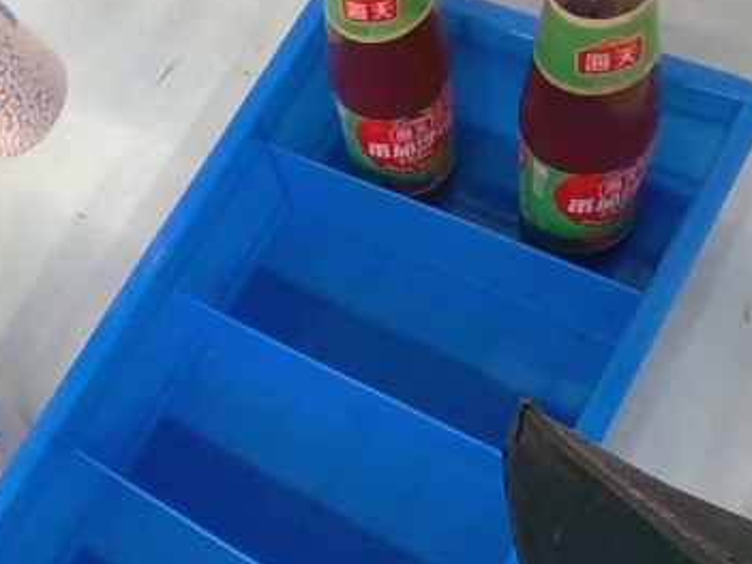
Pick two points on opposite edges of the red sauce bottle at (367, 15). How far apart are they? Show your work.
Real size ≈ 4.1 cm
Opposite edges: (327, 19), (436, 9)
Size in pixels = √((436 − 327)² + (19 − 9)²) = 109 px
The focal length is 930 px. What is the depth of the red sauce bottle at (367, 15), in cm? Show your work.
Distance = focal length × real size ÷ size in pixels = 930 × 4.1 ÷ 109 = 35.0 cm
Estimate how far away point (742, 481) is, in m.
0.38
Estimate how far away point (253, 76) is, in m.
0.53
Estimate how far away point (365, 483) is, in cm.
41.8
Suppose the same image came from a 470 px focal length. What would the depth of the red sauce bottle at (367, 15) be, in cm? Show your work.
Distance = focal length × real size ÷ size in pixels = 470 × 4.1 ÷ 109 = 17.7 cm
